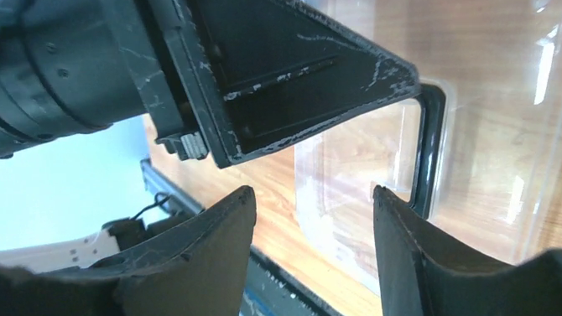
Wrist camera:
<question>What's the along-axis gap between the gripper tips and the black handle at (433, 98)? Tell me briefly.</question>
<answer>Roughly 0.051 meters.</answer>
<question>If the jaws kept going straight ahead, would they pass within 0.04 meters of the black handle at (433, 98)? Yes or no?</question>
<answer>No.</answer>
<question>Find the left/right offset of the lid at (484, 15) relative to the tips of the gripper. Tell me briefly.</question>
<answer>Estimate: 0.081 meters to the right.</answer>
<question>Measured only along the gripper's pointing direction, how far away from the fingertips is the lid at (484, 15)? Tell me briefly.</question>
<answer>0.076 meters or so.</answer>
